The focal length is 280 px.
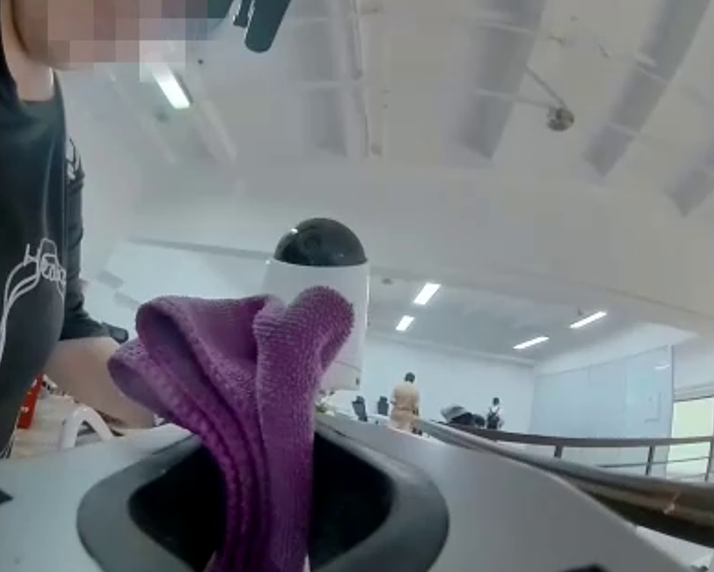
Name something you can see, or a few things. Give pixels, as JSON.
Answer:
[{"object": "cloth", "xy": [250, 406]}]

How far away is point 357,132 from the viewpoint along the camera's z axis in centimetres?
256.0

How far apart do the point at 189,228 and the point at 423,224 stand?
2.54 meters

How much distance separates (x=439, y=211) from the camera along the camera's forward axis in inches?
110.69

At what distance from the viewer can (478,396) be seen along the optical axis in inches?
254.92

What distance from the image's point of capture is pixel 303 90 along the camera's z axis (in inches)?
86.22

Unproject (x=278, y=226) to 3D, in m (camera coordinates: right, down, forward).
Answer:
(-0.794, -0.624, 2.743)

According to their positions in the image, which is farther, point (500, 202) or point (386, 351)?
point (386, 351)

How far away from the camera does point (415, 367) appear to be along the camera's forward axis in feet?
22.54

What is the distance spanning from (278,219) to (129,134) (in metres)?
2.19

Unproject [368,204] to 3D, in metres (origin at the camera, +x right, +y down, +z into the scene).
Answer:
(0.131, -0.824, 2.818)

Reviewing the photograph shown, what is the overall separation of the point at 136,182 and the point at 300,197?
7.808 ft

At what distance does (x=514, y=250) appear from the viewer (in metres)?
2.73

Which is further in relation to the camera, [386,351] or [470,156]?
[386,351]

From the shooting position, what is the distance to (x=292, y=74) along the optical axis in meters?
2.03

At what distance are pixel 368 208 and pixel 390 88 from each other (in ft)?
3.72

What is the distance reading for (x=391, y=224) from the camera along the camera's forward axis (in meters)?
2.77

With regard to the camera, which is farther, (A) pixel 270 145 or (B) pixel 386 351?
(B) pixel 386 351
